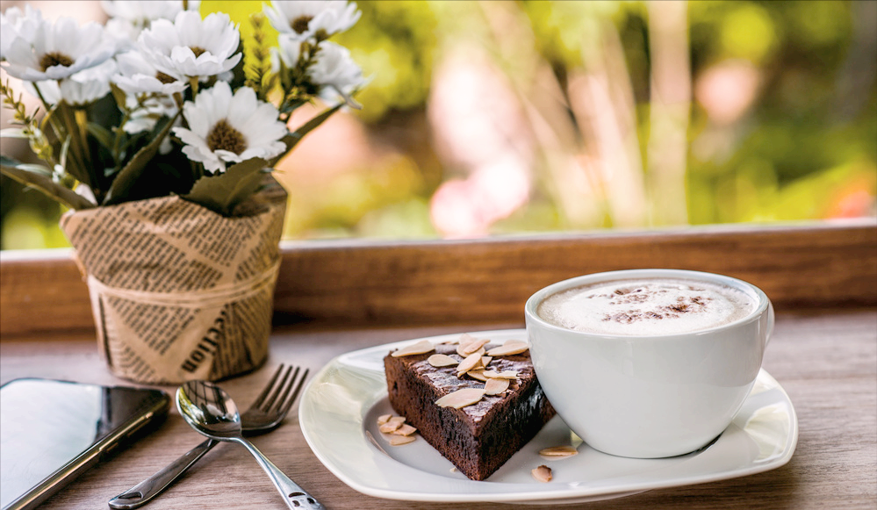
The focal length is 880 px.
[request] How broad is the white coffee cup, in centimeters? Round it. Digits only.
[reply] 9
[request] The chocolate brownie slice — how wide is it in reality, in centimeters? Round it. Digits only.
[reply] 7
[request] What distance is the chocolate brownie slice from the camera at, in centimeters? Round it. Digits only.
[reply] 35
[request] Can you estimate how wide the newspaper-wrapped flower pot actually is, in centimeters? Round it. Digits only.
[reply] 10
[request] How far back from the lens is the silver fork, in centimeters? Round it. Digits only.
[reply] 41
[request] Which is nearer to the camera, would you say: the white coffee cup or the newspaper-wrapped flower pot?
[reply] white coffee cup
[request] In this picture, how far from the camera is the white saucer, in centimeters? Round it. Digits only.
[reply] 35
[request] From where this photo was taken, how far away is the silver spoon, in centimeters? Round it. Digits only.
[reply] 40
